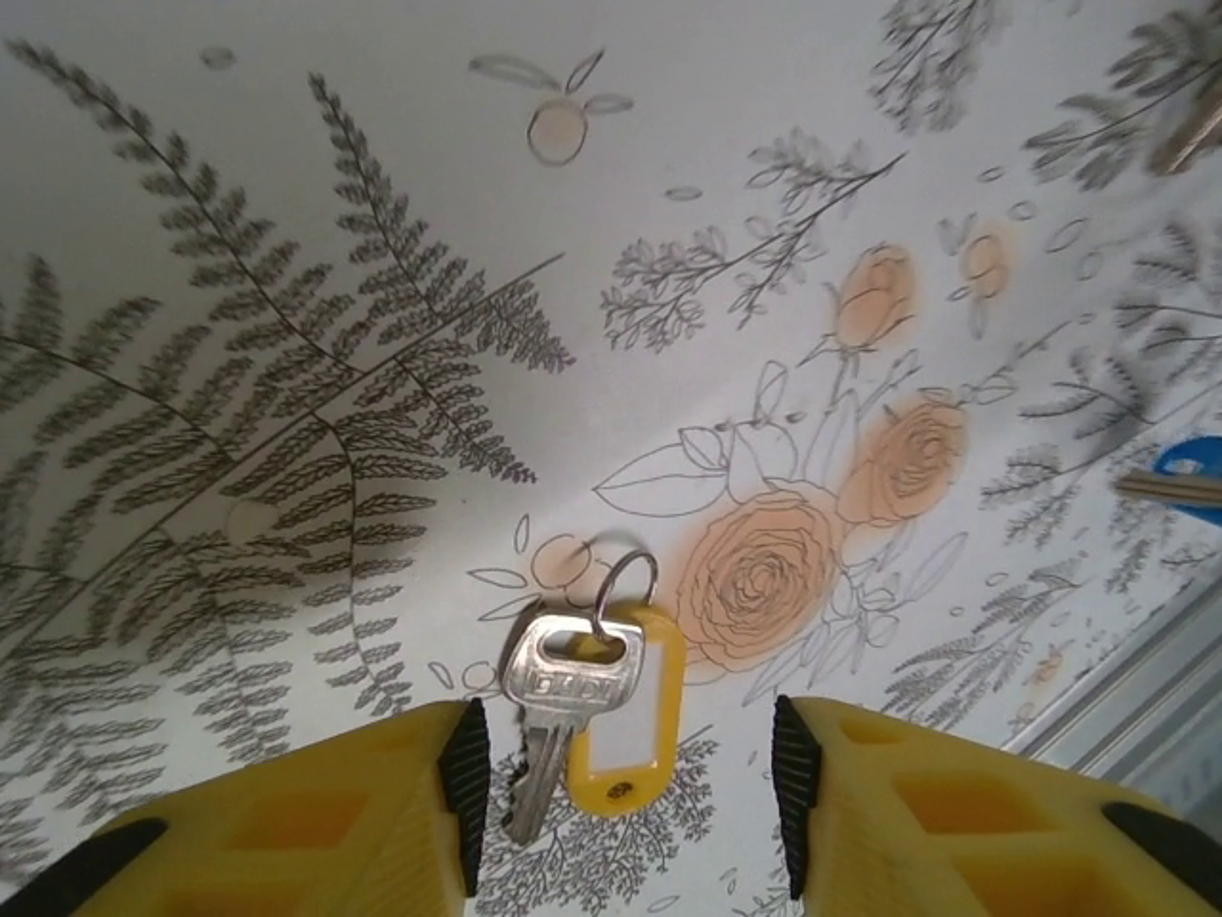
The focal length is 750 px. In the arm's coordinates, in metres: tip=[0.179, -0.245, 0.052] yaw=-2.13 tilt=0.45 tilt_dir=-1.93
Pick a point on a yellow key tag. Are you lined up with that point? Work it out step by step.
Yellow key tag: at (631, 744)
Where the gripper would land: (533, 591)
Offset right in the image ≈ 0.017 m
Offset up in the image ≈ -0.038 m
Image right, in the arm's axes = (cos(yaw), sin(yaw)) = (cos(-2.13), sin(-2.13)) = (-0.531, -0.848)
Image up, in the arm's axes = (-sin(yaw), cos(yaw)) = (0.848, -0.531)
Move = offset right × image right + offset up × image up = 0.017 × (-0.531, -0.848) + (-0.038) × (0.848, -0.531) = (-0.041, 0.006) m
Target = tip + move = (0.179, -0.245) + (-0.041, 0.006) = (0.138, -0.239) m
Distance to move = √((-0.041)² + 0.006²) = 0.041 m
Lined up (within 0.02 m)? 0.041 ≥ 0.02, so no
